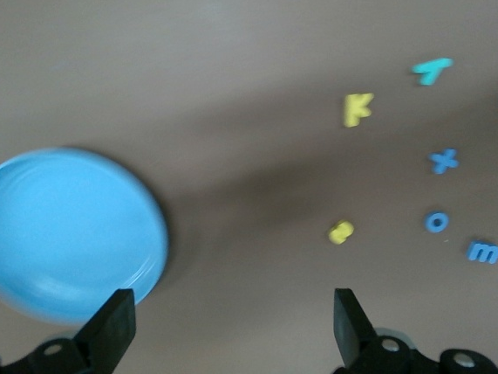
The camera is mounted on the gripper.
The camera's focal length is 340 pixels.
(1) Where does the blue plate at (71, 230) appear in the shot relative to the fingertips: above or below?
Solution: Above.
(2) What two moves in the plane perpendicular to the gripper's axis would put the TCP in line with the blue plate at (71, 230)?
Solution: Left: 19 cm, then down: 2 cm.
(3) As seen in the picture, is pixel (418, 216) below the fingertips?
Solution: No.
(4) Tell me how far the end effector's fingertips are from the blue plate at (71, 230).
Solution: 27 cm.
